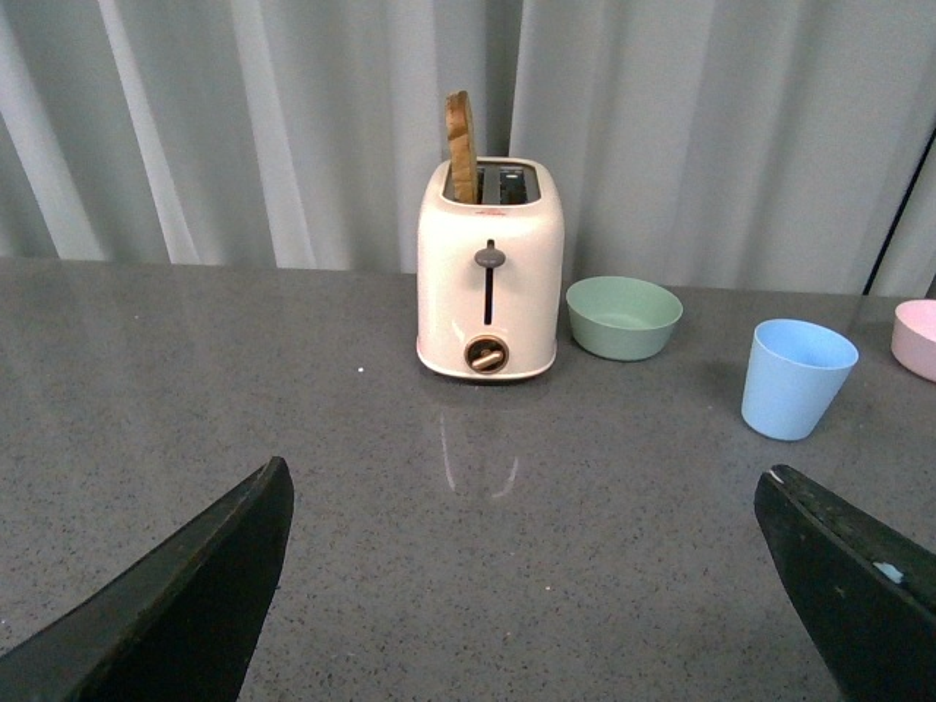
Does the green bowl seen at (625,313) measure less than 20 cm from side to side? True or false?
True.

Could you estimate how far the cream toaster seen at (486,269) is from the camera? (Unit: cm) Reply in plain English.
Its depth is about 47.7 cm.

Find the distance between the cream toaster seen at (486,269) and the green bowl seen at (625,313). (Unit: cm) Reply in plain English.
Roughly 24.9 cm.

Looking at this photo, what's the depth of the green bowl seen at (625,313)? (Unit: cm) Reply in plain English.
Maybe 66.4 cm.

